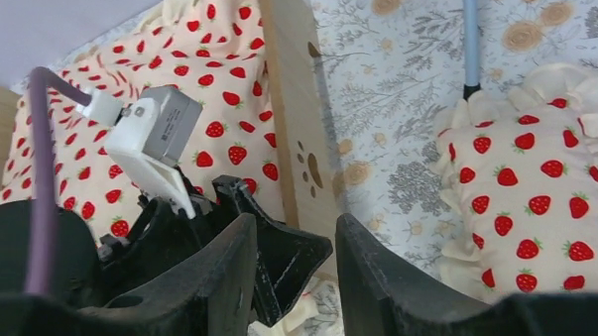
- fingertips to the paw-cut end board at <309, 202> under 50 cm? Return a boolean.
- true
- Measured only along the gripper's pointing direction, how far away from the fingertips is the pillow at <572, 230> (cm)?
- 10.2 cm from the fingertips.
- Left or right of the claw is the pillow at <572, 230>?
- Looks like right.
